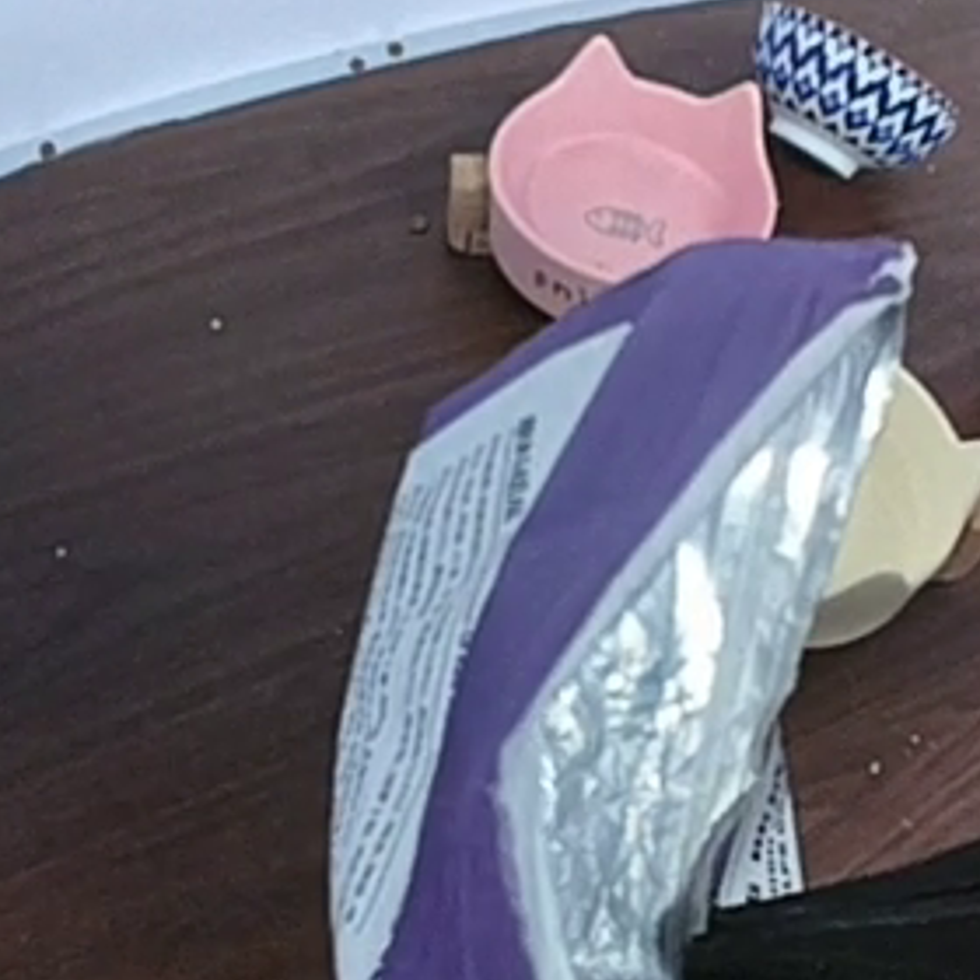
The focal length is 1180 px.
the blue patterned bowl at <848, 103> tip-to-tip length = 9.9cm
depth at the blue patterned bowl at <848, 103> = 52.2cm
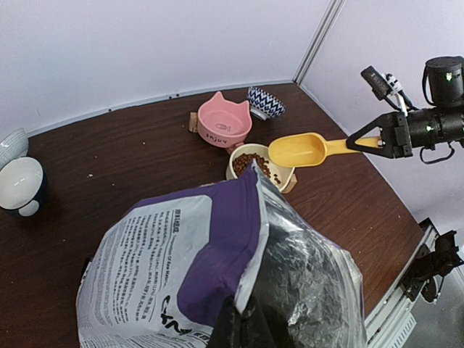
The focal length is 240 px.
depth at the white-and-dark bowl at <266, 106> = 58.9cm
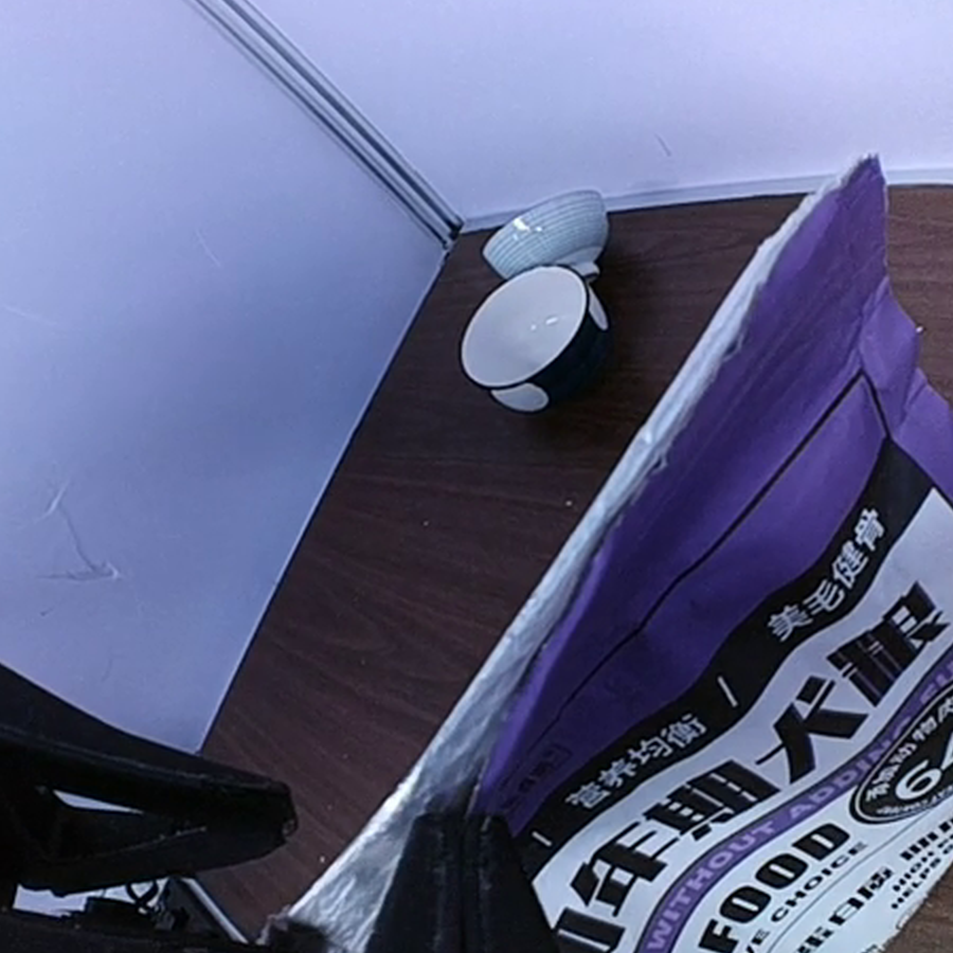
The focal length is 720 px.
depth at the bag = 12.8cm
